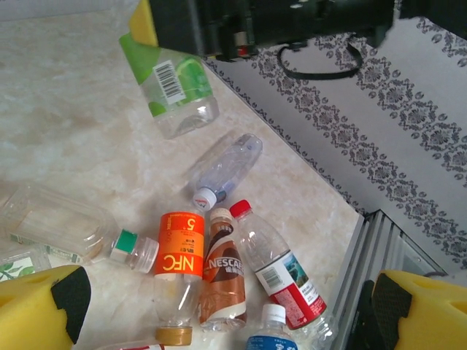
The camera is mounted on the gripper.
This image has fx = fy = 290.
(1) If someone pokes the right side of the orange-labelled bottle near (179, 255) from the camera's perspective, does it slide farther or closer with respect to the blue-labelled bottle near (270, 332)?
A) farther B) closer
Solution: A) farther
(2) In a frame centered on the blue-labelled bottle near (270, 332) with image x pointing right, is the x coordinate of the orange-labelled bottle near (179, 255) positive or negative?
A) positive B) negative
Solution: B) negative
